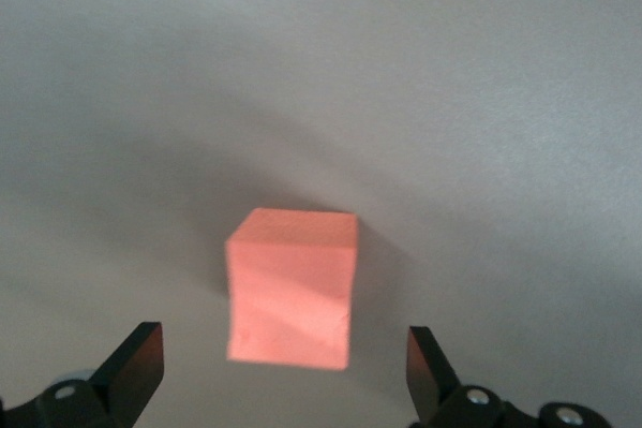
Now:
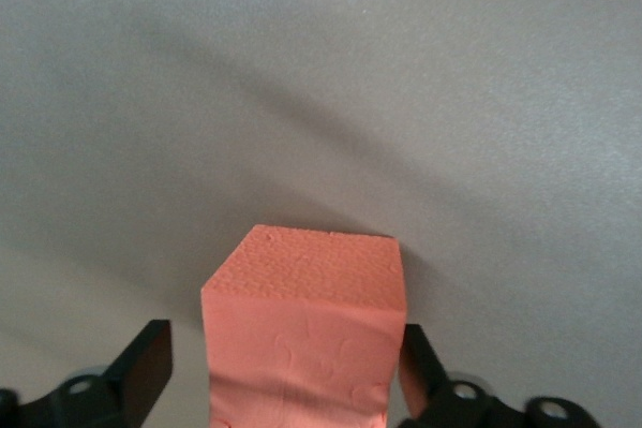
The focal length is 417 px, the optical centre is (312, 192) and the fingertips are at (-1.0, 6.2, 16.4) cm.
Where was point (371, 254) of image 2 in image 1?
[337, 223]
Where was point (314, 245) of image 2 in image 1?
[297, 218]
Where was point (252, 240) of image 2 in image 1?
[254, 216]
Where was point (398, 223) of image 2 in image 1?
[357, 204]
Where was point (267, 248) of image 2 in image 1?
[265, 220]
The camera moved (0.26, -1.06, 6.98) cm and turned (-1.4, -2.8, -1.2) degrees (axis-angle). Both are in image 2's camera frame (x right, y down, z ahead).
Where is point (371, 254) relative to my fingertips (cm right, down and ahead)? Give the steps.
Match in image 1: (337, 223)
Lens distortion: small
Corrected for the turn = (337, 223) rotated by (1.4, 2.8, 1.2) degrees = (357, 214)
Parallax in y = 214 - 254 = -40 px
Pixels from centre = 214 - 192 = 22 px
Depth = (focal length · move down - pixels from centre · move ahead) / parallax = (417 · (-1.06) - 22 · 6.98) / (-40) = (-442.02 - 153.56) / (-40) = -595.58 / (-40) = 14.9 cm
Right of the camera = (x - centre x) · depth / focal length = (371 - 312) · 14.9 / 417 = 2.1 cm
Down from the camera = (y - centre y) · depth / focal length = (254 - 192) · 14.9 / 417 = 2.2 cm
From the fingertips = (right, down, depth) - fingertips = (2.1, 2.2, 14.9) - (-1.0, 6.2, 16.4) = (3.1, -4.0, -1.5) cm
Between the fingers? no
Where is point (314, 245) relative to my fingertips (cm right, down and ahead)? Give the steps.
Match in image 1: (297, 218)
Lens distortion: small
Corrected for the turn = (297, 218) rotated by (1.4, 2.8, 1.2) degrees = (317, 208)
Parallax in y = 208 - 245 = -37 px
Pixels from centre = 208 - 192 = 16 px
Depth = (focal length · move down - pixels from centre · move ahead) / parallax = (417 · (-1.06) - 16 · 6.98) / (-37) = (-442.02 - 111.68) / (-37) = -553.7 / (-37) = 15.0 cm
Right of the camera = (x - centre x) · depth / focal length = (314 - 312) · 15.0 / 417 = 0.1 cm
Down from the camera = (y - centre y) · depth / focal length = (245 - 192) · 15.0 / 417 = 1.9 cm
From the fingertips = (right, down, depth) - fingertips = (0.1, 1.9, 15.0) - (-1.0, 6.2, 16.4) = (1.1, -4.3, -1.4) cm
Between the fingers? no
